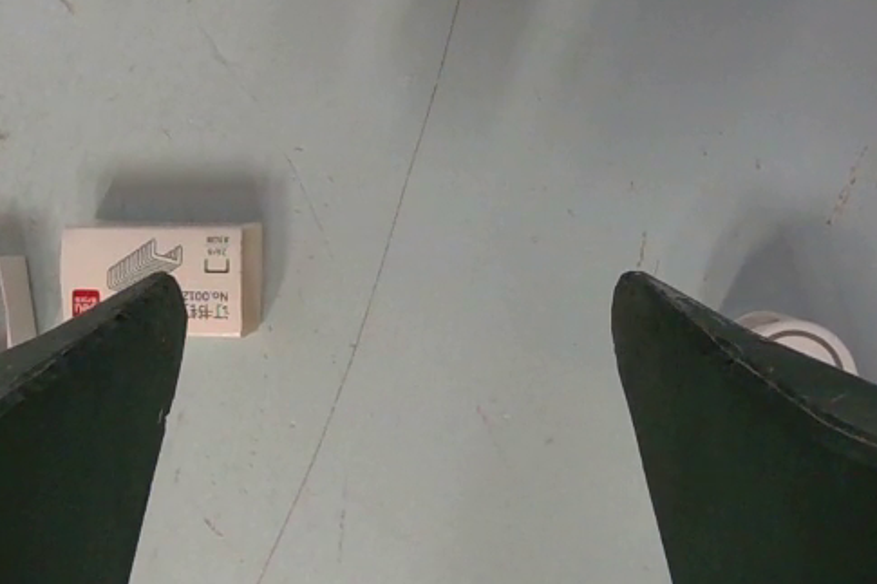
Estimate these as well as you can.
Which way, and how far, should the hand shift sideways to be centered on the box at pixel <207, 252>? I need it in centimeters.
Left: 5.1 cm.
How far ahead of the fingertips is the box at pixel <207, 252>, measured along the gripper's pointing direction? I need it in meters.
About 0.042 m.
